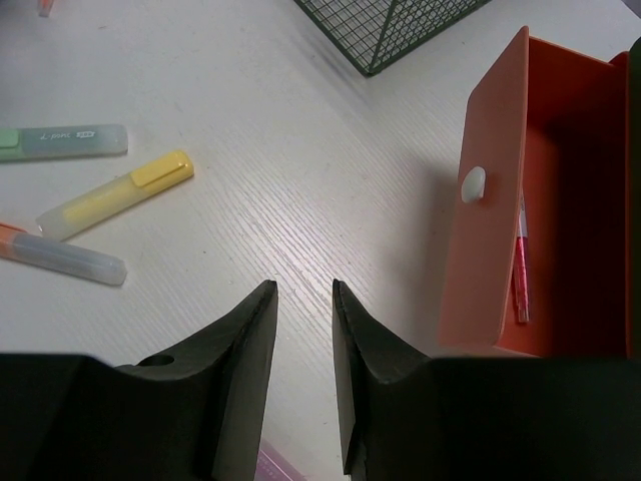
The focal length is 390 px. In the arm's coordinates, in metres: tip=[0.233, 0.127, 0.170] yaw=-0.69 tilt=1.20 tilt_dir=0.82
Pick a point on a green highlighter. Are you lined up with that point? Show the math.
Green highlighter: at (81, 140)
Going straight down, the gripper lands at: (280, 329)
Error right in the image ≈ -0.159 m
Error up in the image ≈ 0.138 m
Image right, in the arm's axes = (cos(yaw), sin(yaw)) = (cos(-0.69), sin(-0.69)) = (0.771, -0.637)
Image up, in the arm's axes = (-sin(yaw), cos(yaw)) = (0.637, 0.771)
Move = error right × image right + error up × image up = -0.159 × (0.771, -0.637) + 0.138 × (0.637, 0.771) = (-0.035, 0.208) m
New position = tip + move = (0.233, 0.127) + (-0.035, 0.208) = (0.198, 0.335) m
Length of the move = √((-0.035)² + 0.208²) = 0.211 m
Lined up (within 0.02 m)? 0.211 ≥ 0.02, so no
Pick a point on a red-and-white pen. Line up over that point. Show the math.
Red-and-white pen: at (522, 280)
Going straight down, the gripper lands at: (280, 329)
Error right in the image ≈ 0.147 m
Error up in the image ≈ 0.025 m
Image right, in the arm's axes = (cos(yaw), sin(yaw)) = (cos(-0.69), sin(-0.69)) = (0.771, -0.637)
Image up, in the arm's axes = (-sin(yaw), cos(yaw)) = (0.637, 0.771)
Move = error right × image right + error up × image up = 0.147 × (0.771, -0.637) + 0.025 × (0.637, 0.771) = (0.129, -0.074) m
New position = tip + move = (0.233, 0.127) + (0.129, -0.074) = (0.362, 0.053) m
Length of the move = √(0.129² + (-0.074)²) = 0.149 m
Lined up to begin with (within 0.02 m)? 0.149 ≥ 0.02, so no
